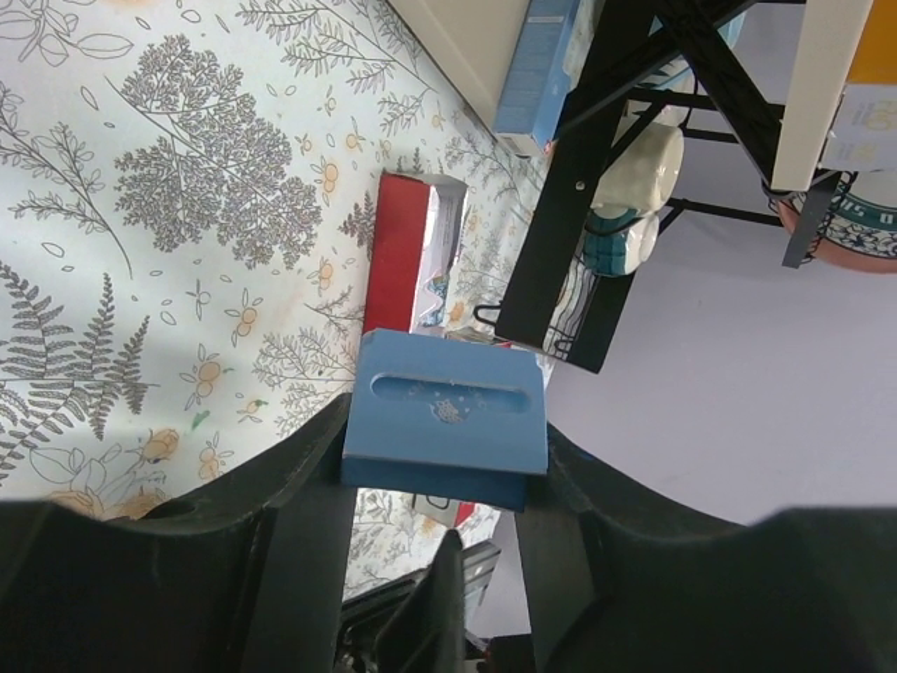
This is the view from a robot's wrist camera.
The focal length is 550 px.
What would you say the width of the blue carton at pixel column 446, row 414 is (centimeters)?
roughly 3.9 cm
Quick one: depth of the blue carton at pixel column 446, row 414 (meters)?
It's roughly 0.109 m from the lens.
